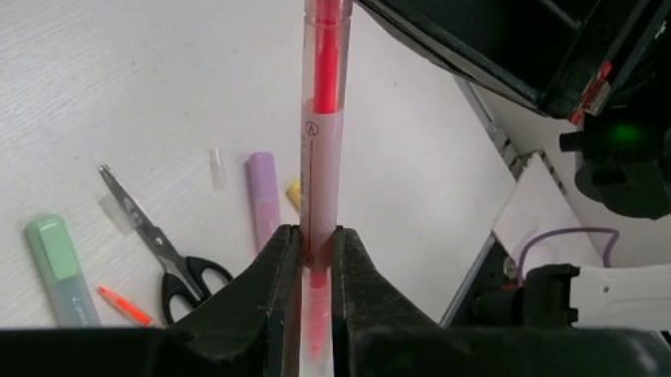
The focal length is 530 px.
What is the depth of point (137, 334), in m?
0.035
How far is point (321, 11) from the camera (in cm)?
11.0
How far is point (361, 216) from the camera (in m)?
0.558
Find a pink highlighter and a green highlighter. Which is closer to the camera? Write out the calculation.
Pink highlighter: at (262, 164), depth ≈ 47.6 cm
Green highlighter: at (53, 251), depth ≈ 35.3 cm
Depths: 35.3 < 47.6
Answer: green highlighter
